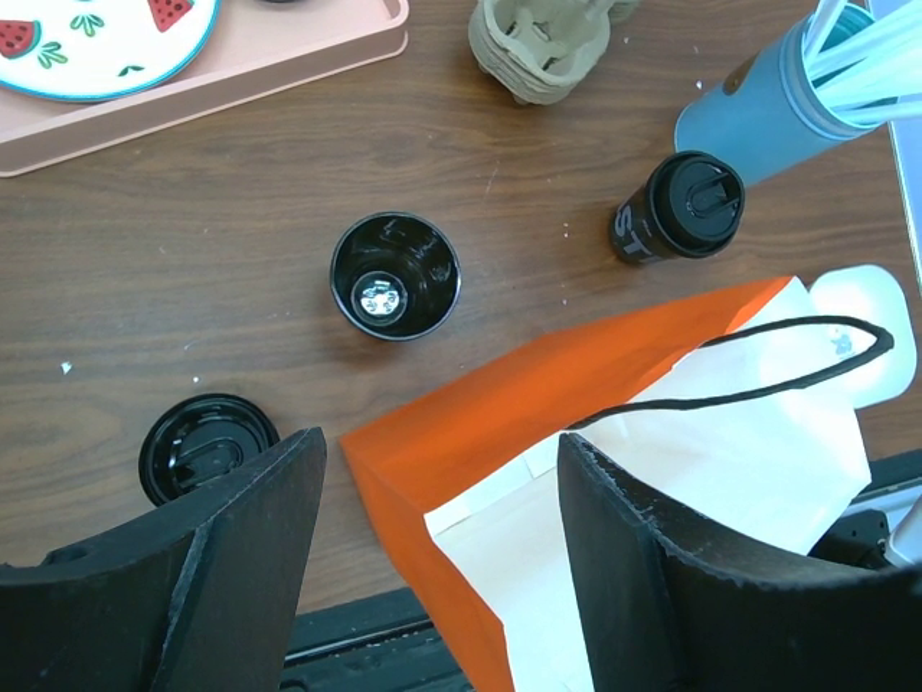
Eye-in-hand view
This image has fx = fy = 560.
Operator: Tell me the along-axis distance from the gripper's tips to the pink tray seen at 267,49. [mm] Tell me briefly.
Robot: 405 millimetres from the fingertips.
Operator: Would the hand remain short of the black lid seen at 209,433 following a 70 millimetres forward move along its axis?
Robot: Yes
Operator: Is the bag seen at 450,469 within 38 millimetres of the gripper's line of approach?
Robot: No
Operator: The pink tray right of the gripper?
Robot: No
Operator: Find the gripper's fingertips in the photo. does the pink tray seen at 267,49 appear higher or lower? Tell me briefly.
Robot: In the photo, the pink tray seen at 267,49 appears higher than the gripper's fingertips.
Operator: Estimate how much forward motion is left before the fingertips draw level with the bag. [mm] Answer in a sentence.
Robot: The bag is 40 millimetres ahead.
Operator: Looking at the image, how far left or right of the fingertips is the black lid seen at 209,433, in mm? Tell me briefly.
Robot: From here, 179 millimetres left.
